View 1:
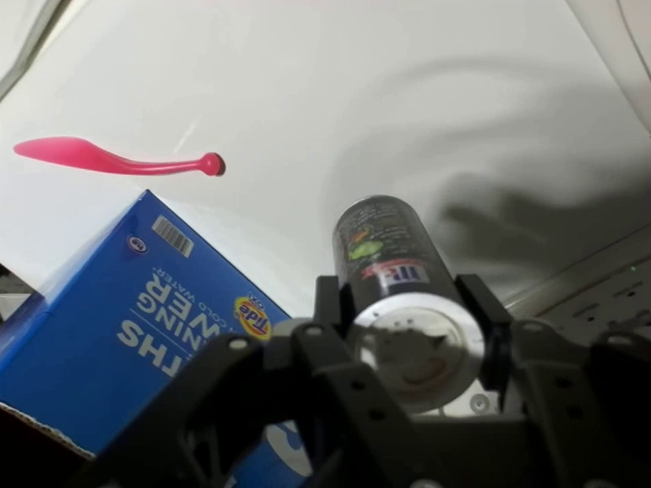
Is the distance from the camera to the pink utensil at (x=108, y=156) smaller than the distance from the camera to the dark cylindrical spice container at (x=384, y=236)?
no
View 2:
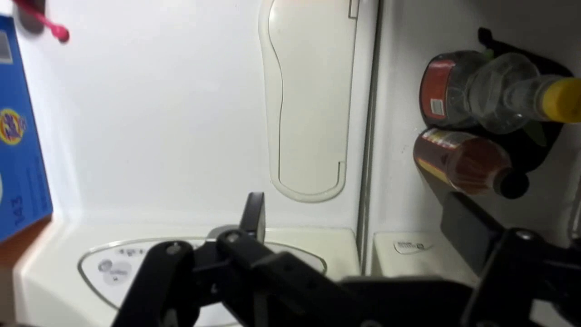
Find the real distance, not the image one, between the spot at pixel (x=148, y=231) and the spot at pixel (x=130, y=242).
about 3.0 cm
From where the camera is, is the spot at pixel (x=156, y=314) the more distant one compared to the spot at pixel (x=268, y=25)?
no
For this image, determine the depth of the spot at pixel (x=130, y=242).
about 51.2 cm
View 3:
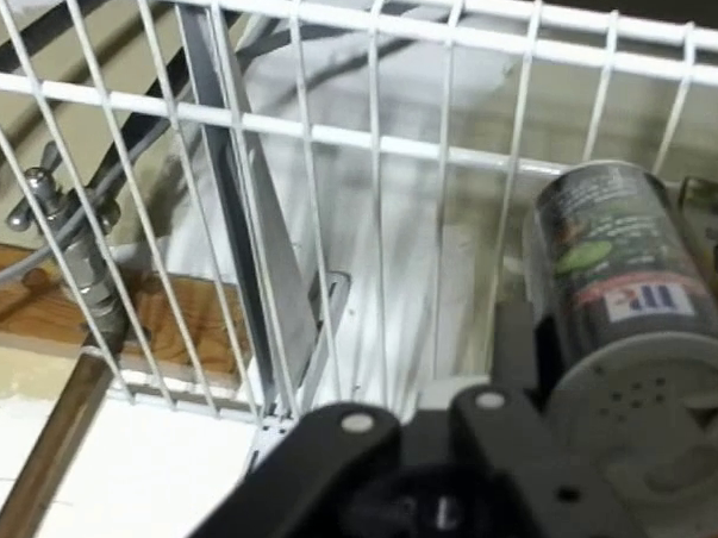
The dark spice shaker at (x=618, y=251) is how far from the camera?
about 15.9 cm
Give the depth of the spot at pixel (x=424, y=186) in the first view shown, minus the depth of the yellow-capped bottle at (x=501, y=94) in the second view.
10.7 cm
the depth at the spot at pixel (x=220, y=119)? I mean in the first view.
about 40.9 cm
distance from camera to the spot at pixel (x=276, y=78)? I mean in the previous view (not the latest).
about 48.1 cm
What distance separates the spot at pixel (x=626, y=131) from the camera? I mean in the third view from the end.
about 39.7 cm
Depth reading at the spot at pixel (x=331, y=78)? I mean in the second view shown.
about 47.9 cm
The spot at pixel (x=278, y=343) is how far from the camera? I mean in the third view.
about 43.8 cm
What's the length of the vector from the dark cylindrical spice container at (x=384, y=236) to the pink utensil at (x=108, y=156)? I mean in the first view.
about 34.5 cm
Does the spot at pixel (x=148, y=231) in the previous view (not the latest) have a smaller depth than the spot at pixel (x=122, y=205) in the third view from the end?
no
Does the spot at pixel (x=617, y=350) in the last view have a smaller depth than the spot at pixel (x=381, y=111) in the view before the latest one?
yes
